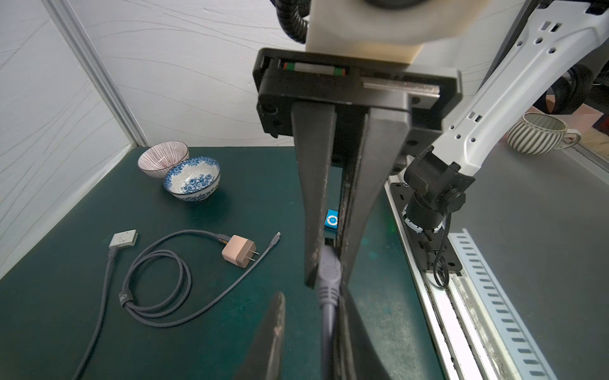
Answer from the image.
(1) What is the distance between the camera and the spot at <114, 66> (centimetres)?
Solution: 55.9 cm.
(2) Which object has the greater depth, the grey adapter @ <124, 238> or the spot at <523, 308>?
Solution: The grey adapter @ <124, 238>.
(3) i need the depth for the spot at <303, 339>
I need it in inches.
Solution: 11.8 in.
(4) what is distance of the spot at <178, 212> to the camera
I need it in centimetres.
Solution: 47.3 cm.
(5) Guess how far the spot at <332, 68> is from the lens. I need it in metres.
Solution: 0.098 m.
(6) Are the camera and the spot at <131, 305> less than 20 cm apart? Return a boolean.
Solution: False
